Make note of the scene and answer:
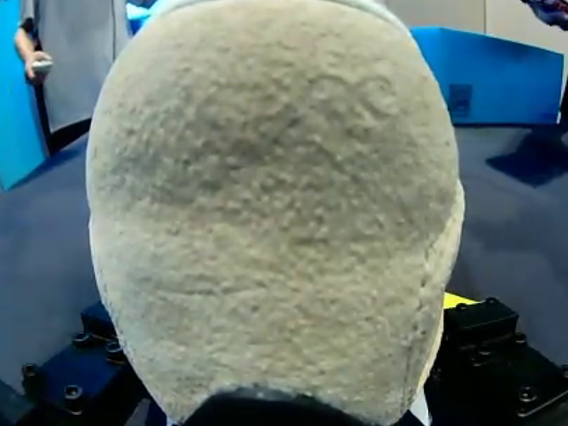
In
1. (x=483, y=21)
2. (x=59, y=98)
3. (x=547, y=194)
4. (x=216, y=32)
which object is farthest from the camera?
(x=483, y=21)

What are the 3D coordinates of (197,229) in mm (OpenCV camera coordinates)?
(-14, 3, 47)

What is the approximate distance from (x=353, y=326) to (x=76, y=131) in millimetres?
984

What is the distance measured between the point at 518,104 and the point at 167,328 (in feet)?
1.734

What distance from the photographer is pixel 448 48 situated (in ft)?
0.996

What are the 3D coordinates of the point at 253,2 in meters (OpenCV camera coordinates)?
(-0.006, -0.034, 0.039)

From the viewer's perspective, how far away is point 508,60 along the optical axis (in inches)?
11.94

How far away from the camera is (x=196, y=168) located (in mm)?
45

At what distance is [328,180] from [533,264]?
0.562ft

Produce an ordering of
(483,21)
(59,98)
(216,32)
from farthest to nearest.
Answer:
1. (483,21)
2. (59,98)
3. (216,32)

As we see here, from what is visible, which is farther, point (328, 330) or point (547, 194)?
point (547, 194)

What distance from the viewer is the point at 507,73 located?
31.4 cm

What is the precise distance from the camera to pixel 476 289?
0.417 ft

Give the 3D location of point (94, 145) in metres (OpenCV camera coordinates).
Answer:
(-0.040, -0.013, 0.051)

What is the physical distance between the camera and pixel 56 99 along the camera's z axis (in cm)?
65.8

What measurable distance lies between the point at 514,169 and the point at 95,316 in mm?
341

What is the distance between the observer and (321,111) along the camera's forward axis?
4.2cm

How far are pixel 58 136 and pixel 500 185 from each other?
1.049 m

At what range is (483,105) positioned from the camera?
0.345 metres

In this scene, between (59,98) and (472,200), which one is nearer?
(472,200)

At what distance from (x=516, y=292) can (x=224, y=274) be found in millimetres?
154

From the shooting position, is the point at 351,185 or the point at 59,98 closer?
the point at 351,185

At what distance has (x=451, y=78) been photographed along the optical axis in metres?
0.327
